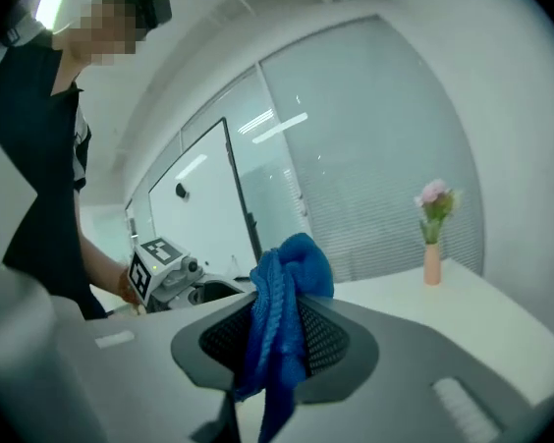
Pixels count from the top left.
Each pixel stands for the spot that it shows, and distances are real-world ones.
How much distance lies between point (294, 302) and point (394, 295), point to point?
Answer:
47.5 cm.
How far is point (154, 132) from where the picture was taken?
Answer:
138.3 cm.
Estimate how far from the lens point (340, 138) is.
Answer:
73.3 cm.
